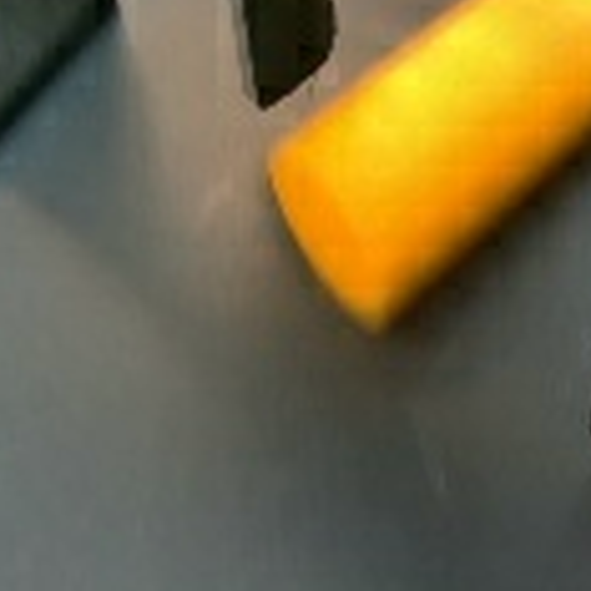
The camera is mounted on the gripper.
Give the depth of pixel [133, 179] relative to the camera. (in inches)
7.1 inches

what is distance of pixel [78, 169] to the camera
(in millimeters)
183 millimeters

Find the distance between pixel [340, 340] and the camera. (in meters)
0.152 meters

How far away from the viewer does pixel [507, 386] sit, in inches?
5.6 inches

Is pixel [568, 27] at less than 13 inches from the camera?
yep

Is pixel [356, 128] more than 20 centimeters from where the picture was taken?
nope

